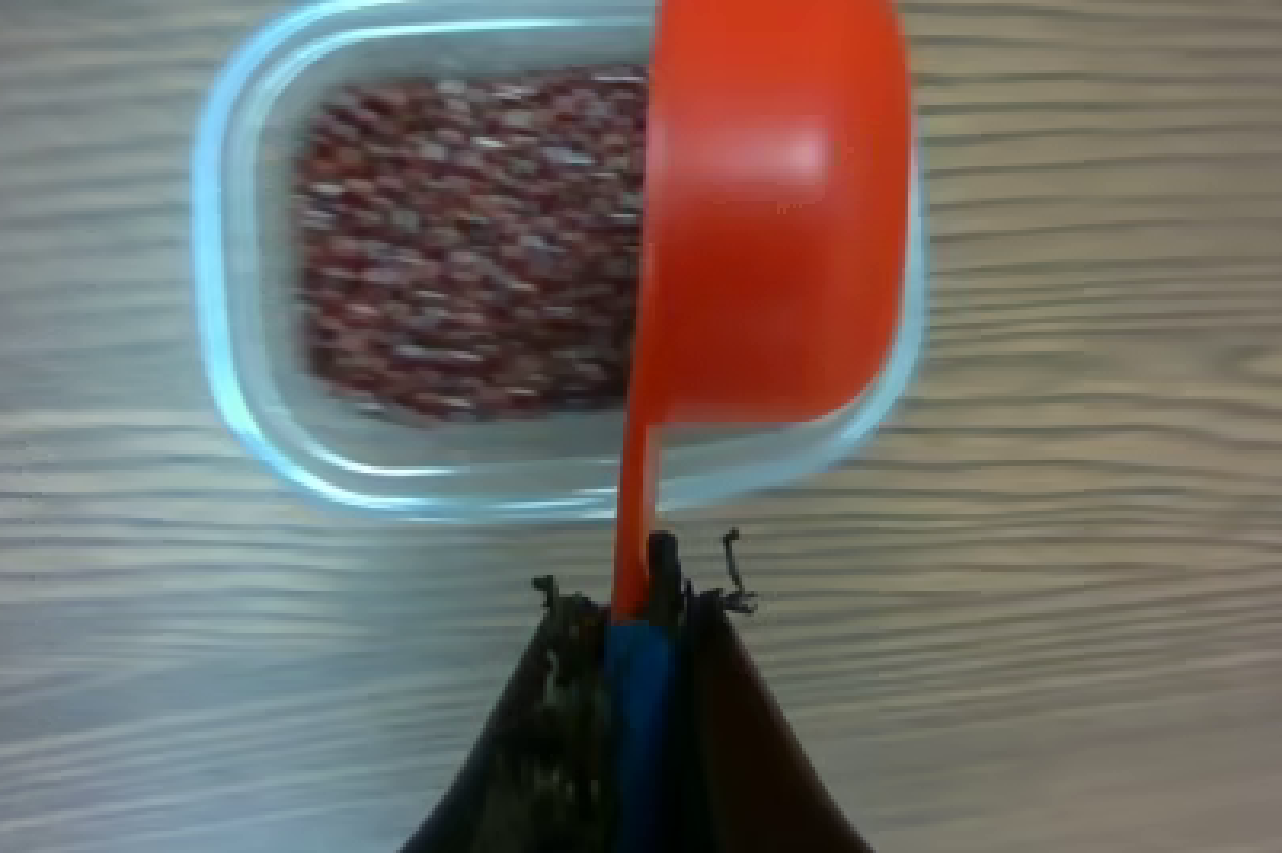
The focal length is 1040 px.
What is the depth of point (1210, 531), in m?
0.331
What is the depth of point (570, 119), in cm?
27.0
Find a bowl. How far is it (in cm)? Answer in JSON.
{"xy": [516, 14], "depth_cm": 22.8}
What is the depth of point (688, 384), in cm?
11.6
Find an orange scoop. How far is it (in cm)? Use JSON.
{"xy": [778, 100], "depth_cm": 10.9}
